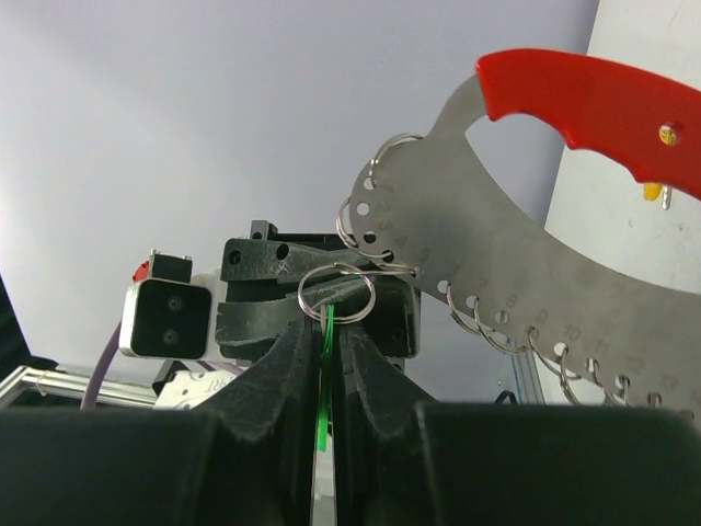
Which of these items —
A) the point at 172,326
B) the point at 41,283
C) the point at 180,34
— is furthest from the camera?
the point at 41,283

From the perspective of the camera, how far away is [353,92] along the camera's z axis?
0.581 m

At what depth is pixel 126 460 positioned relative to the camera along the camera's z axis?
0.030m

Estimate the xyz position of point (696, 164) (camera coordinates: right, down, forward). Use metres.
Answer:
(0.098, -0.028, 0.136)

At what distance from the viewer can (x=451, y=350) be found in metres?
0.746

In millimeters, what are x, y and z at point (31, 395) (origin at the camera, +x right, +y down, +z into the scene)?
(-622, 257, 898)

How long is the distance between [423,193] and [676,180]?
73mm

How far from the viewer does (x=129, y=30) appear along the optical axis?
1.943 feet

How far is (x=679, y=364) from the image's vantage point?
0.481 ft

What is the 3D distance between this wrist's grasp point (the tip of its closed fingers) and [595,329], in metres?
0.085

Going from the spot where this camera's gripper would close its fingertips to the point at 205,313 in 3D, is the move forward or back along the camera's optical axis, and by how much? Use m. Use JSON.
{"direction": "forward", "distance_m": 0.118}

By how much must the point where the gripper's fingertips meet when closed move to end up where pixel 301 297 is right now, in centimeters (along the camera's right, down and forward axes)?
(-1.3, -0.3, 5.2)

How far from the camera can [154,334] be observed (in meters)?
0.249

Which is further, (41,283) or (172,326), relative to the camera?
(41,283)

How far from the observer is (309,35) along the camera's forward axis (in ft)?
1.832

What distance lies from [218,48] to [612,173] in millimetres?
467

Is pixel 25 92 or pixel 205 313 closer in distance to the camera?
pixel 205 313

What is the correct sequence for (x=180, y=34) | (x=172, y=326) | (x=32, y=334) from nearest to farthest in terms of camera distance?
(x=172, y=326) < (x=180, y=34) < (x=32, y=334)

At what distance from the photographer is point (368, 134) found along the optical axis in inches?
23.72

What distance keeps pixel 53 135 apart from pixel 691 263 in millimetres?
783

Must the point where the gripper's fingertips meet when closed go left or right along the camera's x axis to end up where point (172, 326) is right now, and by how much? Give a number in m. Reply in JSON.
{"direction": "left", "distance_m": 0.089}

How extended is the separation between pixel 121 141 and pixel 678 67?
0.653m

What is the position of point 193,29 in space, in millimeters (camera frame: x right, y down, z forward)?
(-195, -290, 579)

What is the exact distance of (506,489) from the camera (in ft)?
0.097

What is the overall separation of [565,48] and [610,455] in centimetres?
58.7

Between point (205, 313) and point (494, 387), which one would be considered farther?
point (494, 387)

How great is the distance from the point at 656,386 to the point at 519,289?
50 millimetres
